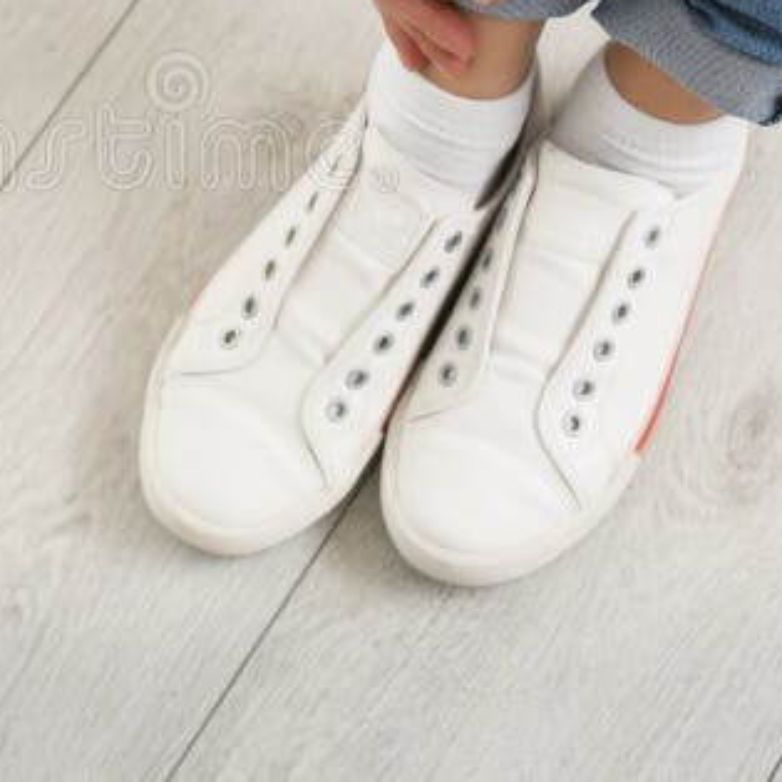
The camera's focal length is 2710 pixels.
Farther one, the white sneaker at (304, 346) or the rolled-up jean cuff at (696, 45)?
the white sneaker
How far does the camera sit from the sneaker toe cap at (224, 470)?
111.0 centimeters
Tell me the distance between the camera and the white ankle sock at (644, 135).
108.5 centimeters
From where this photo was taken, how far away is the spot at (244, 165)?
119.4 centimeters
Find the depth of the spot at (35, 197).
118.9 centimeters
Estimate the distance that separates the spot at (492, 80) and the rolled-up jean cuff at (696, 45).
10.5 centimeters
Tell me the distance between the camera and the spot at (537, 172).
111.9 centimeters
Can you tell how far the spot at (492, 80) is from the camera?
106.5 centimeters
